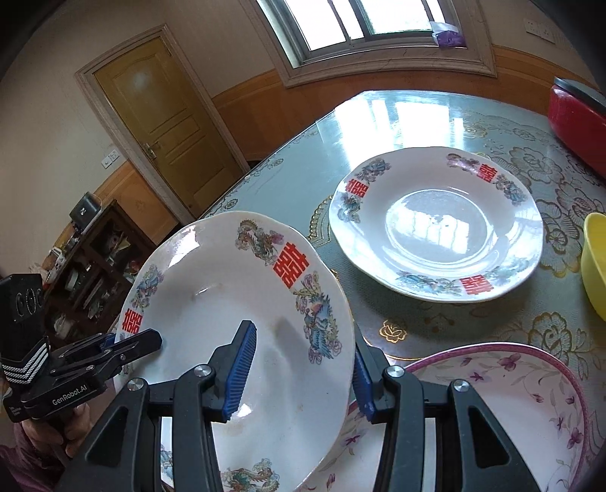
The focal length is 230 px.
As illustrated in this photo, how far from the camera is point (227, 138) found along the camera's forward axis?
2.251 meters

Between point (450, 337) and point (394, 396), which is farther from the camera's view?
point (450, 337)

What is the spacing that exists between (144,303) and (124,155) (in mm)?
2321

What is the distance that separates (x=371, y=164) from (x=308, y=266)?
0.169m

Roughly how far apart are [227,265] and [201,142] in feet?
8.299

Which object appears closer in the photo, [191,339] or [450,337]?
[450,337]

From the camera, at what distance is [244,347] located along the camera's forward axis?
100 millimetres

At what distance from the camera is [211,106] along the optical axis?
6.378 ft

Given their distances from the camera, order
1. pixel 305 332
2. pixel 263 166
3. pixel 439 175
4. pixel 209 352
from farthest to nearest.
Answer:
1. pixel 263 166
2. pixel 439 175
3. pixel 209 352
4. pixel 305 332

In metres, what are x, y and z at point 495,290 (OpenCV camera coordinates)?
(0.122, 0.016, 0.105)

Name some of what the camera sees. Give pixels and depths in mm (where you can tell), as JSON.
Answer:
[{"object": "door", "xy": [167, 125], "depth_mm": 1761}, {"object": "dark cabinet", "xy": [95, 273]}]

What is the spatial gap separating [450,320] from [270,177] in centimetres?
34.0

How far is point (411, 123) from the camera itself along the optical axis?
0.348m

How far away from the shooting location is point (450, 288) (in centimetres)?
12.5

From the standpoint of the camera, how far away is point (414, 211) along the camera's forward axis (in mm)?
205

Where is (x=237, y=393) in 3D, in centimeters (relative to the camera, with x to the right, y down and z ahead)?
(-2.4, 5.1, 8.0)

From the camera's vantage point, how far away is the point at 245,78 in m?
1.461

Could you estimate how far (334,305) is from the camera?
0.339 ft
